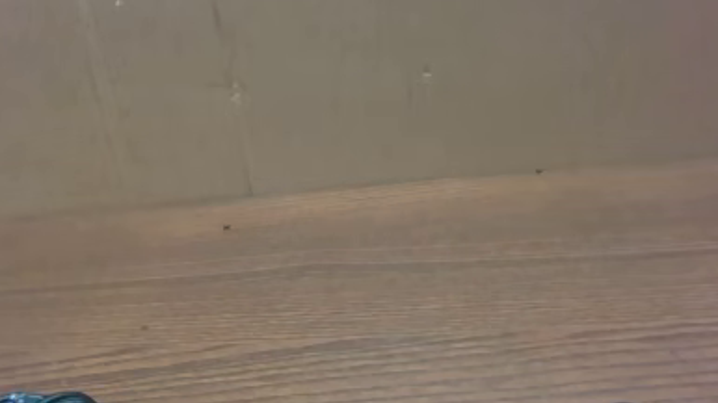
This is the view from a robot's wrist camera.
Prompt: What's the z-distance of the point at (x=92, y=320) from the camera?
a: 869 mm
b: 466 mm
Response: b

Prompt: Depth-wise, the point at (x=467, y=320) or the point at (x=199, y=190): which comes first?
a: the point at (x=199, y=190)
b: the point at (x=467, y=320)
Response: b

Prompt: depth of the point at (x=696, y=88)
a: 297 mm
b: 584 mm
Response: b

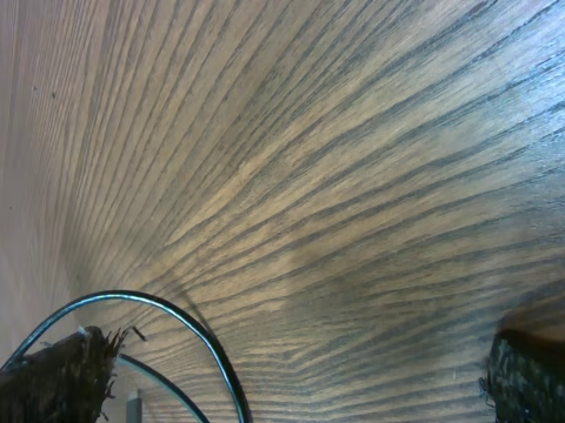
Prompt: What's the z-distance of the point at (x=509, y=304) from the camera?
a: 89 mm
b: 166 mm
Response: a

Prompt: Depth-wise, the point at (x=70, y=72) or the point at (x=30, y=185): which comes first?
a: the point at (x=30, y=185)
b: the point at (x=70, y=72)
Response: b

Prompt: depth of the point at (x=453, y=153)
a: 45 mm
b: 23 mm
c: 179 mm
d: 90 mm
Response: d

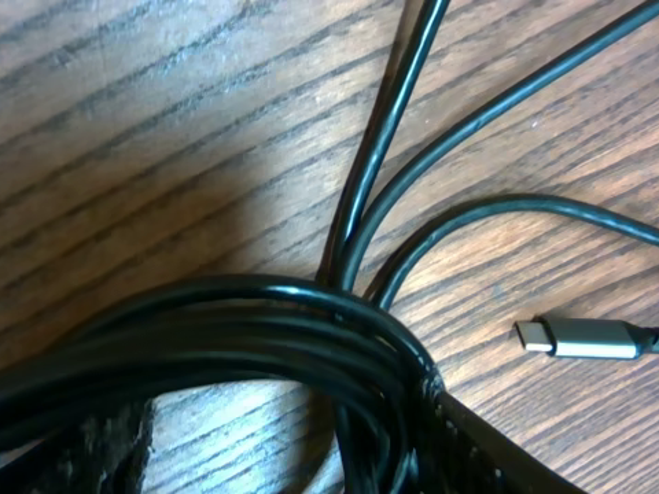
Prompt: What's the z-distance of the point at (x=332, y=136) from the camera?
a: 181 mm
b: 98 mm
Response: b

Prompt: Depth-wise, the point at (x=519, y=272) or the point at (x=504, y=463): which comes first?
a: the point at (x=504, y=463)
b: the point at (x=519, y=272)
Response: a

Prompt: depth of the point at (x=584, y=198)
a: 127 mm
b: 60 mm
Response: a

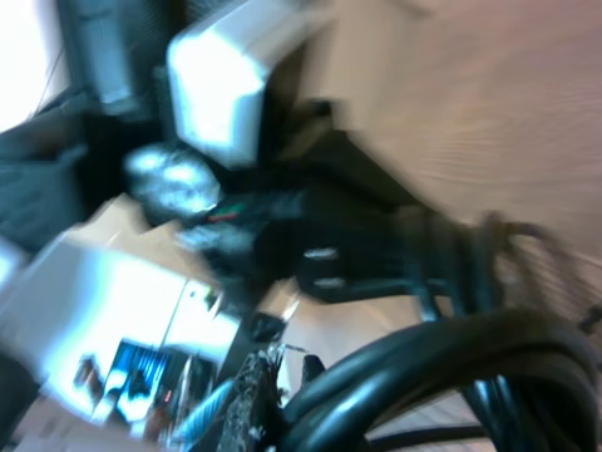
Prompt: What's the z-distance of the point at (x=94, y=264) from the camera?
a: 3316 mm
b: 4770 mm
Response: a

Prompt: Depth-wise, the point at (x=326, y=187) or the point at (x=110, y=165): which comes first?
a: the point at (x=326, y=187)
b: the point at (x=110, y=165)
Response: a

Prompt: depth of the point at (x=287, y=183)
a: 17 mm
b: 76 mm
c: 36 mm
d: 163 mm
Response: d

